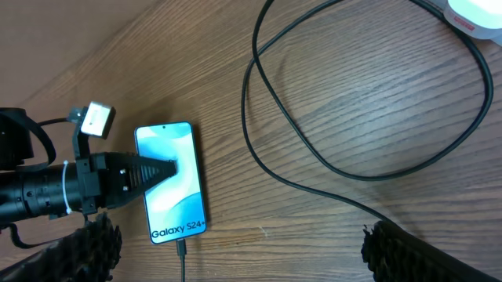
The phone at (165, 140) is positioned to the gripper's left.
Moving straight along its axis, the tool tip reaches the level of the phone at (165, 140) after 24.8 cm.
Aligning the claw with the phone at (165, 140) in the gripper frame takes 11.8 cm to the left and 7.6 cm down.
